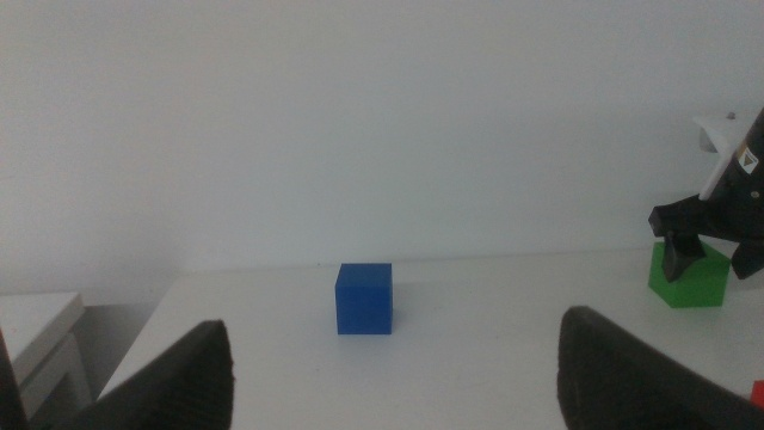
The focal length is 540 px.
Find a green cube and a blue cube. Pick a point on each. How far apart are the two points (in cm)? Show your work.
Green cube: at (696, 290), depth ≈ 52.9 cm
Blue cube: at (364, 280), depth ≈ 50.8 cm
Difference in the image plane ≈ 32.3 cm
Depth difference = 52.9 − 50.8 = 2.1 cm
Distance = √(difference in the image plane² + depth difference²) = √(32.3² + 2.1²) = 32.4 cm
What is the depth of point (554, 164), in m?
0.635
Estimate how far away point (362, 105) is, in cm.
60.4
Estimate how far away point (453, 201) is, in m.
0.646
